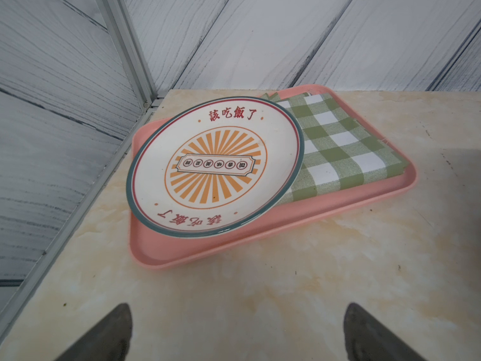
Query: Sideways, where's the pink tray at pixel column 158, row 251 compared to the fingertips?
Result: 3in left
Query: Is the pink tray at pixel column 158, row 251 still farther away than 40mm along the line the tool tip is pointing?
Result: yes
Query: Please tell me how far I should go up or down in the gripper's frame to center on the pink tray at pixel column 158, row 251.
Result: 2in down
